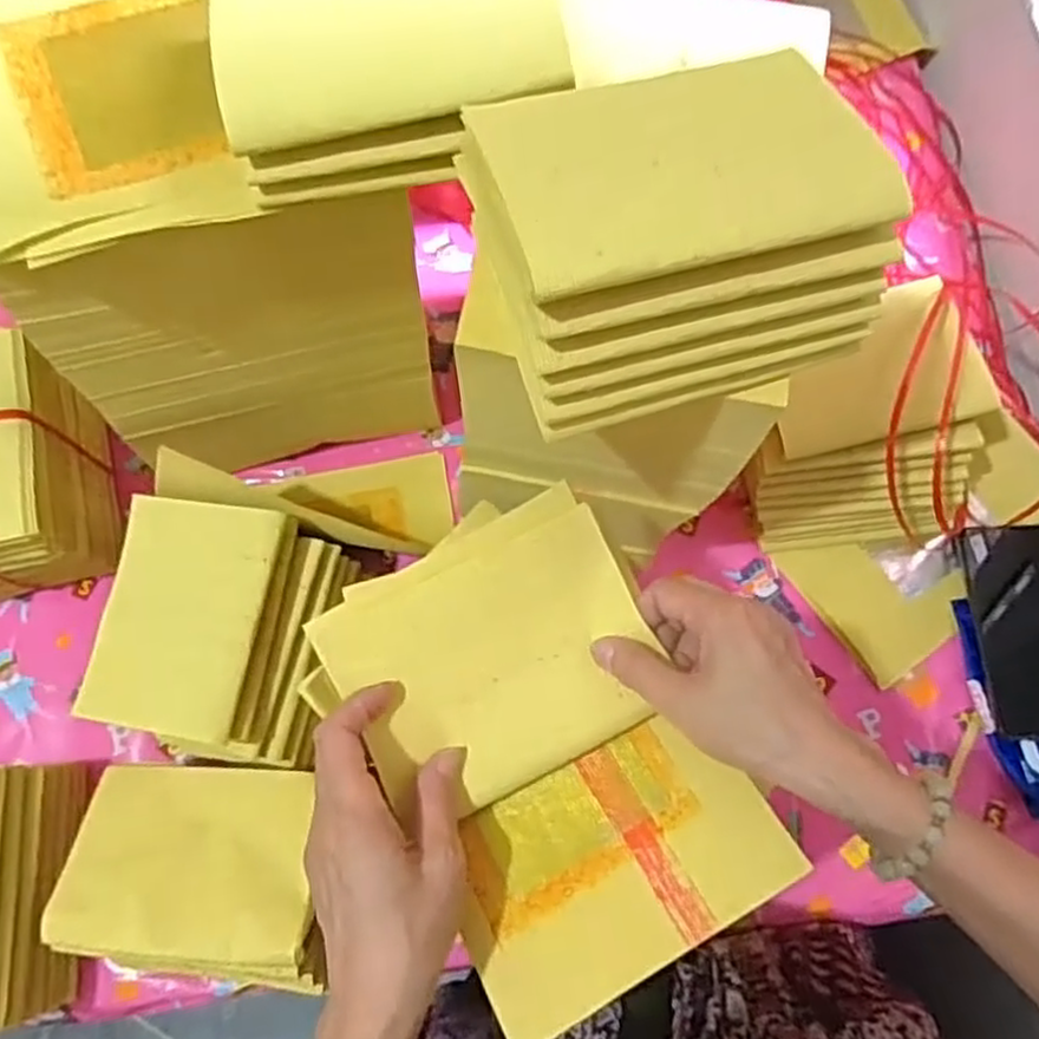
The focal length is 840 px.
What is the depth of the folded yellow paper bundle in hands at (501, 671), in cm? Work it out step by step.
Edge pixels: (334, 695), (613, 551)
Real span ≈ 16.2 cm
Span in pixels = √((613 − 334)² + (695 − 551)²) = 314 px
Distance from the camera = focal length × real span / span in pixels = 840 × 16.2 / 314 = 43.3 cm
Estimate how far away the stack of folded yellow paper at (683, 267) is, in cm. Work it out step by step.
Edge pixels: (496, 276), (902, 172)
Real span ≈ 18.3 cm
Span in pixels = √((902 − 496)² + (276 − 172)²) = 419 px
Distance from the camera = focal length × real span / span in pixels = 840 × 18.3 / 419 = 36.7 cm
